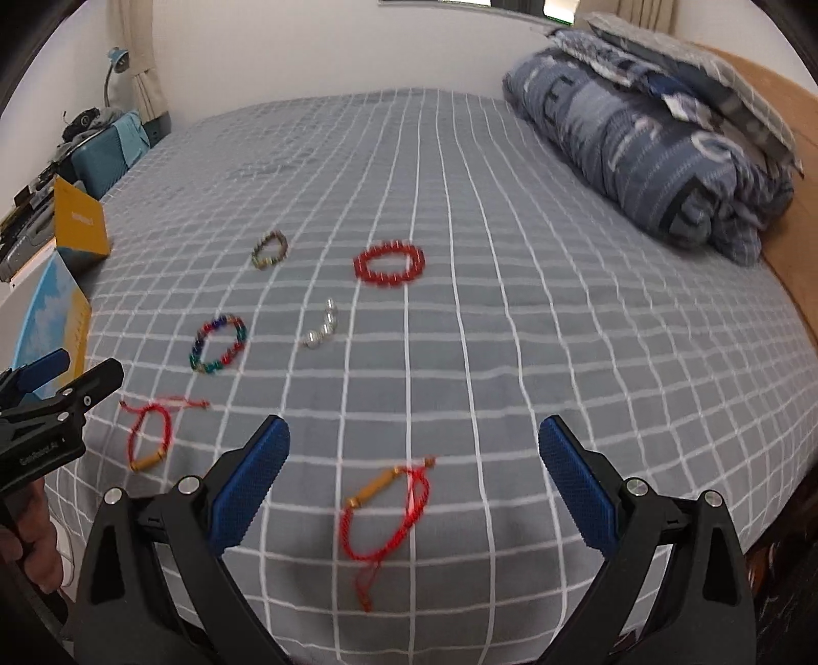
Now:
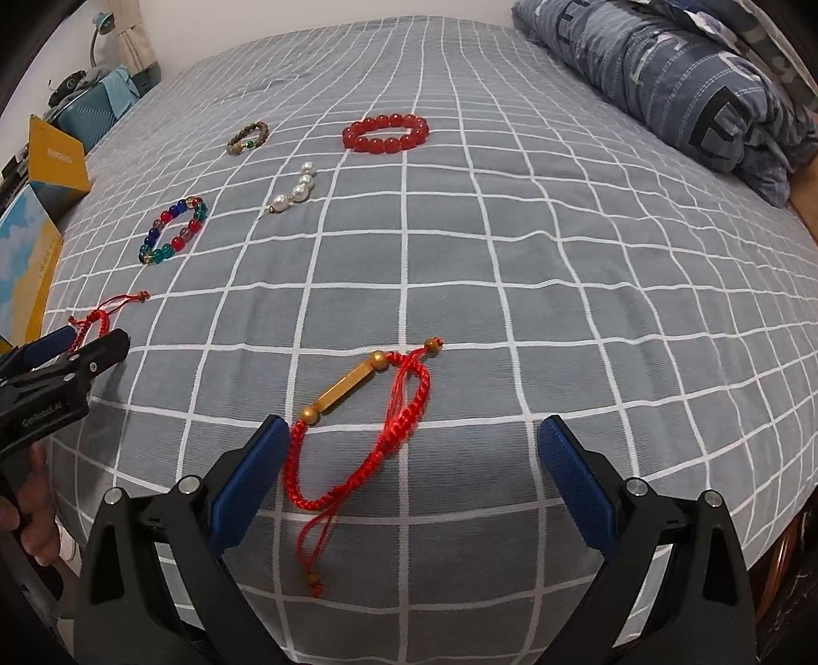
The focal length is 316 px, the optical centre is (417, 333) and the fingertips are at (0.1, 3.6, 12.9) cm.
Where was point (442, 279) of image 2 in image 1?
[434, 410]
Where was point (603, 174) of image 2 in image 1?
[567, 299]
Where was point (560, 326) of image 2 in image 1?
[512, 442]
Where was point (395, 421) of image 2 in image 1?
[408, 509]
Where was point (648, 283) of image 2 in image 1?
[587, 400]
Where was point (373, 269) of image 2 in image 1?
[387, 403]
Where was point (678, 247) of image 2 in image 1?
[623, 361]
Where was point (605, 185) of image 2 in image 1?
[567, 312]
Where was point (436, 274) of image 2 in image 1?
[430, 409]
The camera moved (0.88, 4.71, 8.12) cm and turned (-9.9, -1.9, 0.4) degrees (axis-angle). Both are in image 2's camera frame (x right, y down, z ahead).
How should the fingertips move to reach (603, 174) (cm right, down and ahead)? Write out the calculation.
Same point in image 1: (567, 299)
Lens distortion: too large to triangulate
Depth ≈ 21.5 cm
Right of the camera ≈ 16.2 cm
Down from the camera ≈ -13.8 cm
From the fingertips = (right, down, depth) - fingertips = (16.2, -13.8, 21.5) - (0.1, 3.6, 12.9) = (16.1, -17.4, 8.6) cm
If I closed now, would that point be between the fingertips? no
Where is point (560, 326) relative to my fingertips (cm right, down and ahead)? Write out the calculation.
Same point in image 1: (512, 442)
Lens distortion: too large to triangulate
Depth ≈ 14.6 cm
Right of the camera ≈ 7.1 cm
Down from the camera ≈ -0.3 cm
From the fingertips = (right, down, depth) - fingertips = (7.1, -0.3, 14.6) - (0.1, 3.6, 12.9) = (7.0, -3.9, 1.7) cm
If I closed now, would that point be between the fingertips? no
